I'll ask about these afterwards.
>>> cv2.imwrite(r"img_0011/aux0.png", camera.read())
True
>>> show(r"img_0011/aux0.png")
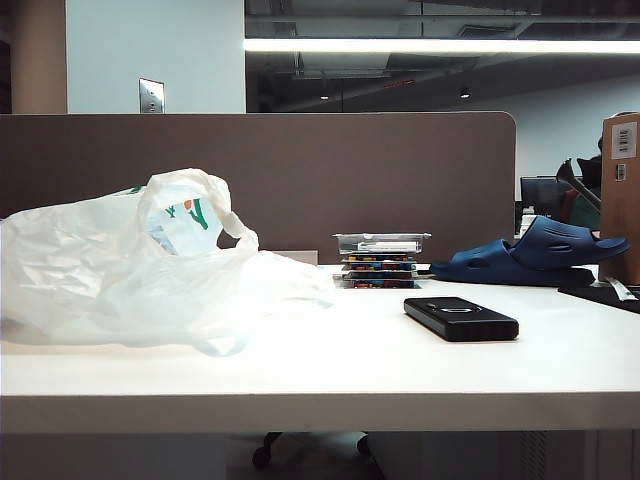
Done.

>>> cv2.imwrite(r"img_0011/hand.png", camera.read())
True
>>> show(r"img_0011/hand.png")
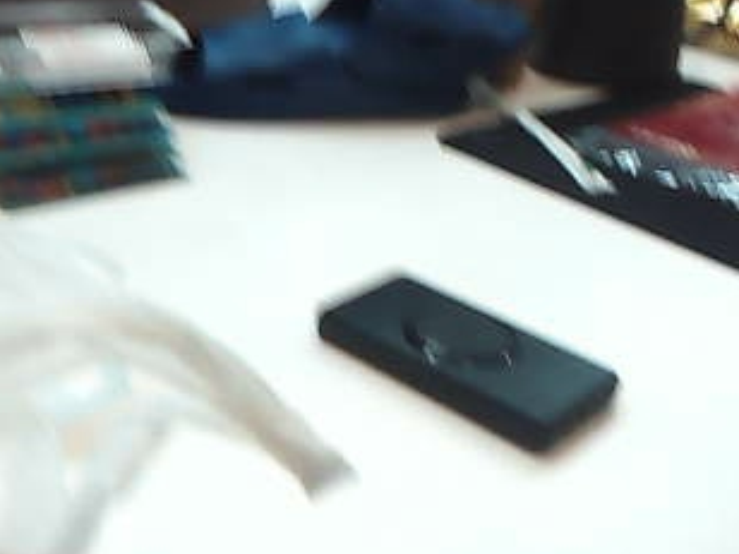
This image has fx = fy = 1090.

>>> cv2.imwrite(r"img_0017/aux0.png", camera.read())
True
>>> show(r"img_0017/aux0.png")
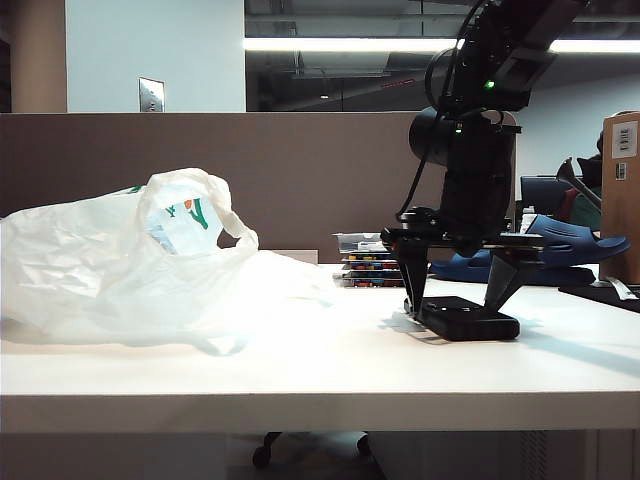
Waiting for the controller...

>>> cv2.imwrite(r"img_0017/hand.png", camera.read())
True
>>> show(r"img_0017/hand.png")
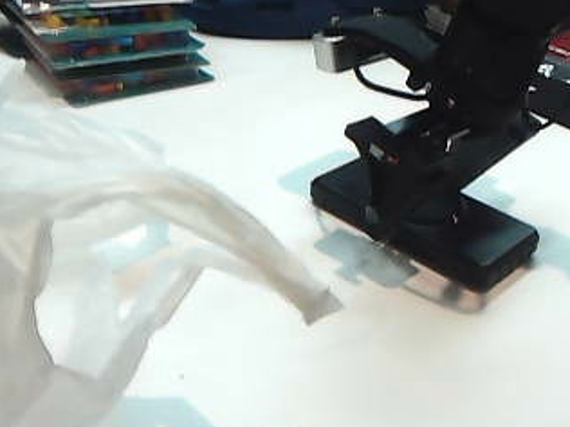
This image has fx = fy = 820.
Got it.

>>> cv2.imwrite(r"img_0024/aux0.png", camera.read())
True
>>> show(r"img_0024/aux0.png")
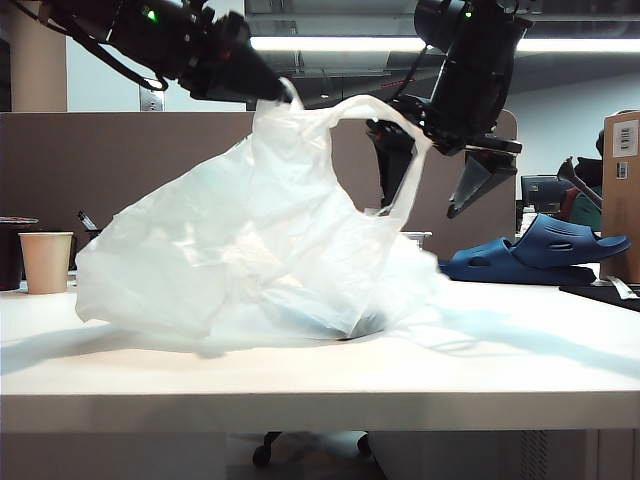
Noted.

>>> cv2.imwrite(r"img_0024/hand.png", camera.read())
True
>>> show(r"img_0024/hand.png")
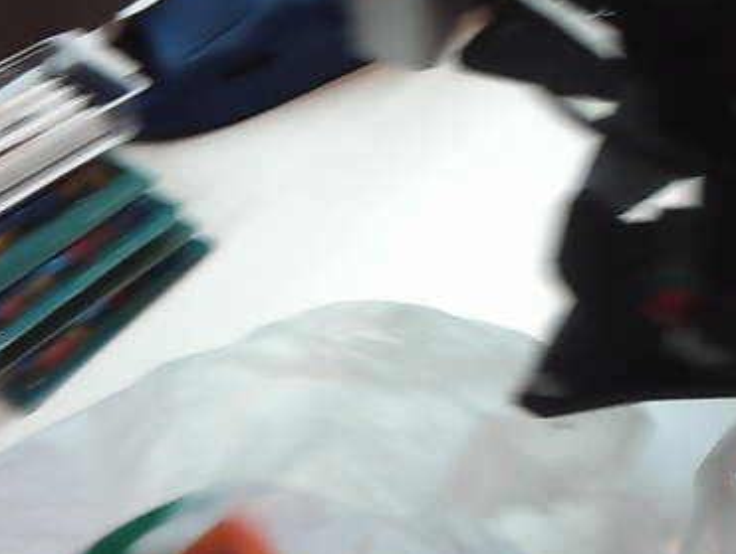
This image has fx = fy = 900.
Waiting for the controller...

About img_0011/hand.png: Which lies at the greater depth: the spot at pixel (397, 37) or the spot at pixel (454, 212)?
The spot at pixel (397, 37)
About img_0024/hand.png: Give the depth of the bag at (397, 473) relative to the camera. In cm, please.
Approximately 37.5 centimetres
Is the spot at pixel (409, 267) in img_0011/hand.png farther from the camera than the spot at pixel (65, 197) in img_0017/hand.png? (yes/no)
Yes
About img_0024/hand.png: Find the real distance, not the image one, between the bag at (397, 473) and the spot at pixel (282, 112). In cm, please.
Approximately 29.8 centimetres
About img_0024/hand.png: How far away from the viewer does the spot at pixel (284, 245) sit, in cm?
Approximately 50.2 centimetres
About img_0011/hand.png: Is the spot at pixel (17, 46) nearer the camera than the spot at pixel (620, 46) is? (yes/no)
Yes
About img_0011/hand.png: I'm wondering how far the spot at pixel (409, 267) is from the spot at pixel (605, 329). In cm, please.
Approximately 11.7 centimetres
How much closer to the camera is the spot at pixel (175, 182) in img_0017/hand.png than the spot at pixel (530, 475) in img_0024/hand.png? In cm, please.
10.5 centimetres
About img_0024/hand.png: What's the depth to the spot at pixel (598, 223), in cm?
Approximately 18.1 centimetres
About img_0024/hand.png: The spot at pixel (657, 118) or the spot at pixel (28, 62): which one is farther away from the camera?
The spot at pixel (28, 62)
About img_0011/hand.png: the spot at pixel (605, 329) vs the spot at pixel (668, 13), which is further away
The spot at pixel (668, 13)
